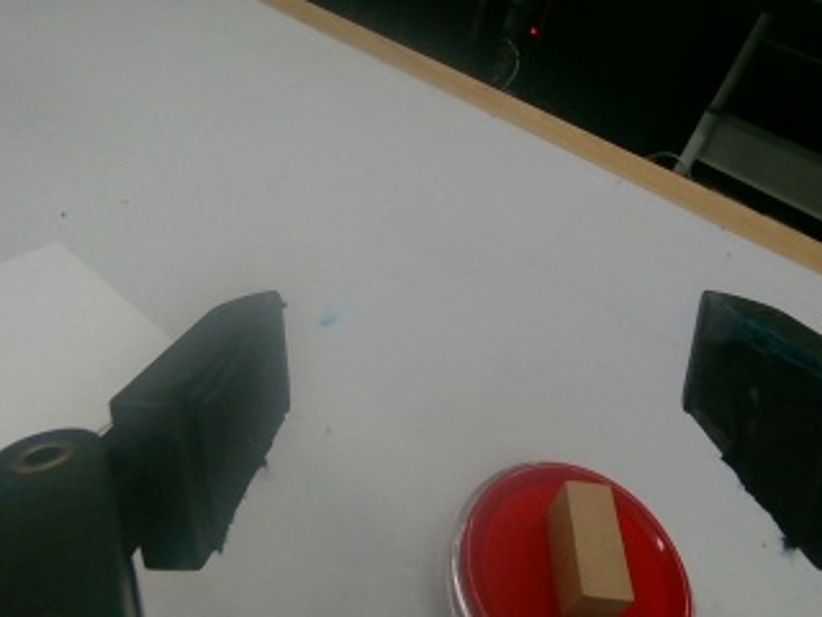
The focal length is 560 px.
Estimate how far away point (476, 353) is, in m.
0.261
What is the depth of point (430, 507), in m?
0.201
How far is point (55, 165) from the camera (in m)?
0.301
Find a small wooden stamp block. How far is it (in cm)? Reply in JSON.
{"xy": [592, 541], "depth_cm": 16.1}
